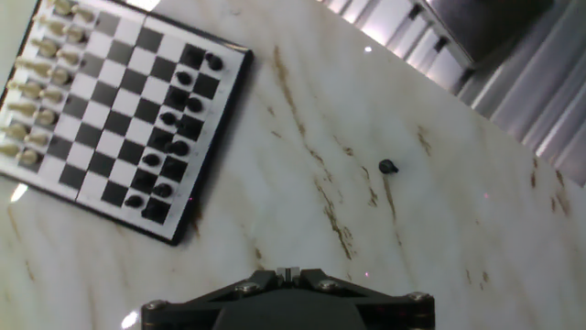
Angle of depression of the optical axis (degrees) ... 88
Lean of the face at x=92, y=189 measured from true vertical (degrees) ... 89
